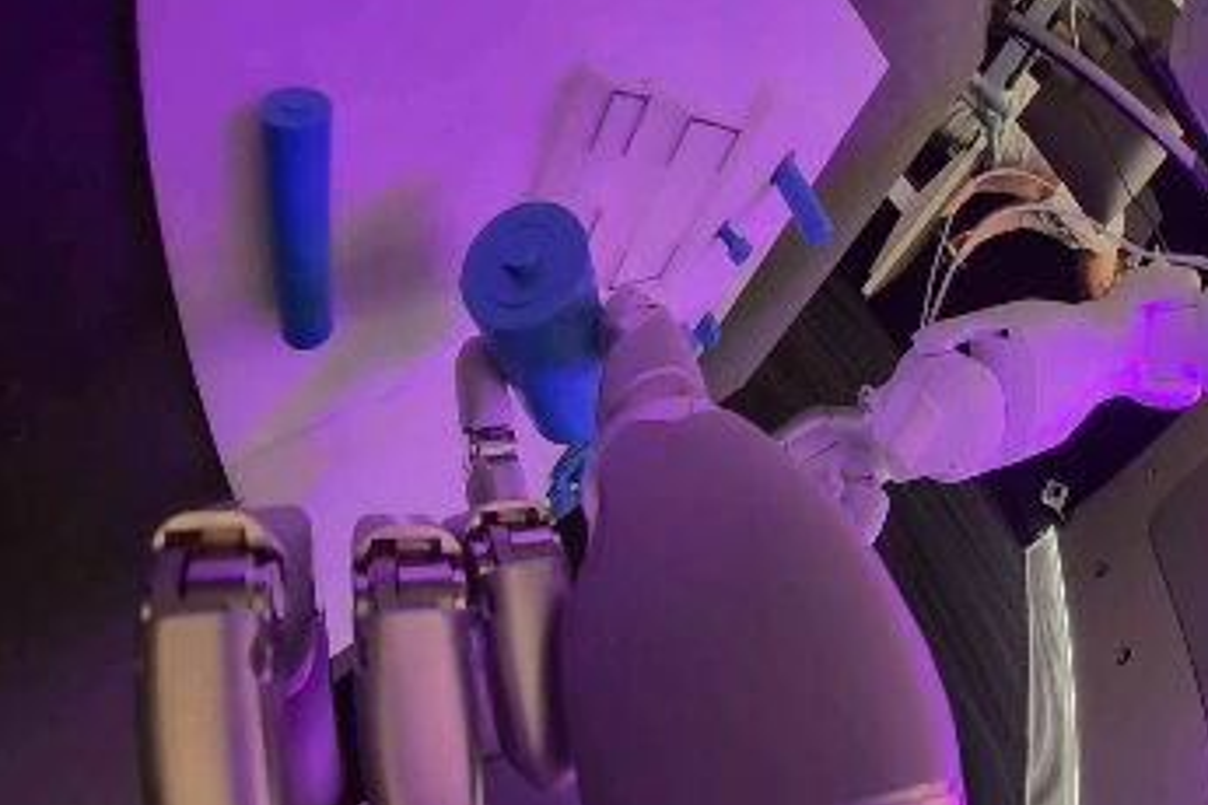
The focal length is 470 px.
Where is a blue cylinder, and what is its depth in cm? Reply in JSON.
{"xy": [295, 120], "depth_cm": 6.6}
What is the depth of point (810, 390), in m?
1.642
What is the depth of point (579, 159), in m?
0.129
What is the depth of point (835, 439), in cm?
36.1
